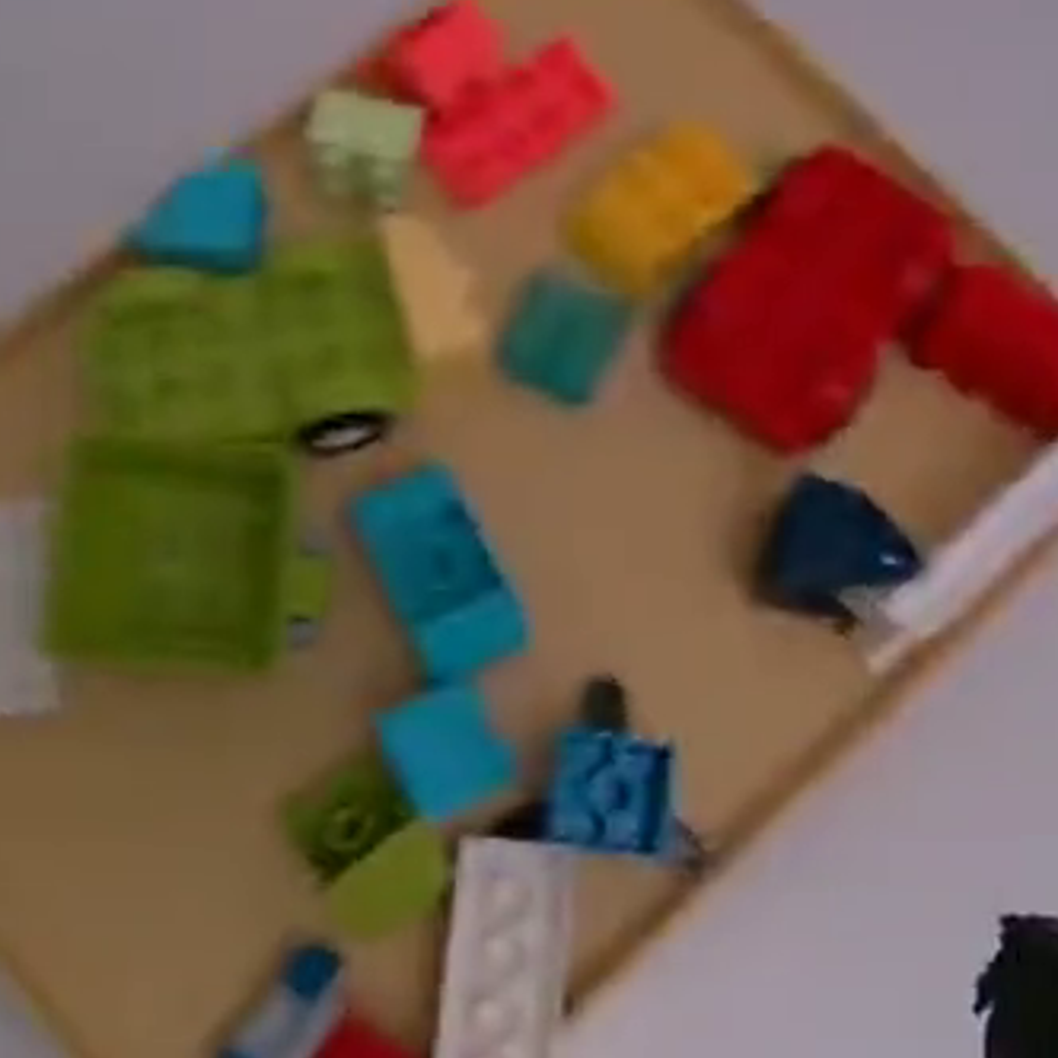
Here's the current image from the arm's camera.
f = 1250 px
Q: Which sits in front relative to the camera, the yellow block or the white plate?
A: The white plate
